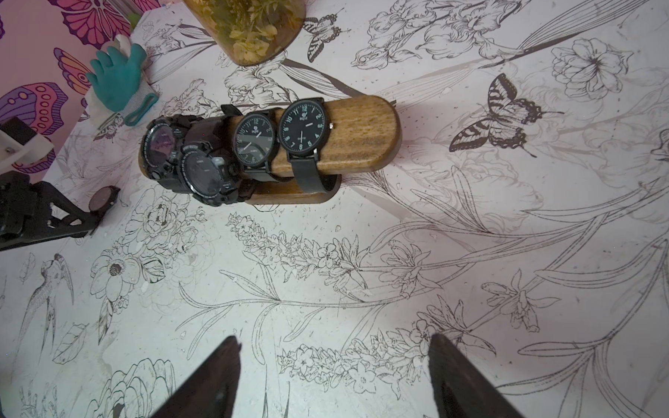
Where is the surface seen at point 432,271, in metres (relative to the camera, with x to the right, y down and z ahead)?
(0.080, 0.048, 0.207)

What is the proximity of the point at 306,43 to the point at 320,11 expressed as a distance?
60 mm

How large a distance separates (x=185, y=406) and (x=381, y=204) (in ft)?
0.662

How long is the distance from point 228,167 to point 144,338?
0.221 m

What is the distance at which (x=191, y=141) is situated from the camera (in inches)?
7.74

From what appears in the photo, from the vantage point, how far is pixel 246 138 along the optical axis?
201 mm

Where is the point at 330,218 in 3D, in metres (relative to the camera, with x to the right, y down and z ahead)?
(-0.004, 0.009, 0.253)

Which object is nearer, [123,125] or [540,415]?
[540,415]

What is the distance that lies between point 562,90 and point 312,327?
0.295 m

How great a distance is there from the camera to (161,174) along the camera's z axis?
21.8 cm

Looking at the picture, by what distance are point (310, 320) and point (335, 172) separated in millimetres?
126

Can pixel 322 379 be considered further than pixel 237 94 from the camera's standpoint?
No

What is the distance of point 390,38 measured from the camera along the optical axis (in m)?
0.312

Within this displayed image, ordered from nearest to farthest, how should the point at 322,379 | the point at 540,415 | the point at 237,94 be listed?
the point at 540,415, the point at 322,379, the point at 237,94

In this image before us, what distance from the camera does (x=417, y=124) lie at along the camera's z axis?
258mm

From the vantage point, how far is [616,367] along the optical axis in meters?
0.156

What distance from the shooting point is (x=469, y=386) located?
0.069 metres

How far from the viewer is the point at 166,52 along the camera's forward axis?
492 millimetres

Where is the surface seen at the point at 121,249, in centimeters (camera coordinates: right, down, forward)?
(-28.8, 5.1, 33.9)

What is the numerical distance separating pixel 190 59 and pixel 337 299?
0.476 metres

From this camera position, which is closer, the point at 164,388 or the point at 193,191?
the point at 193,191

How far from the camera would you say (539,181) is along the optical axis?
204 mm

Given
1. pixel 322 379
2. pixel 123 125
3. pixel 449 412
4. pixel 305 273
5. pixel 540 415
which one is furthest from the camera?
pixel 123 125
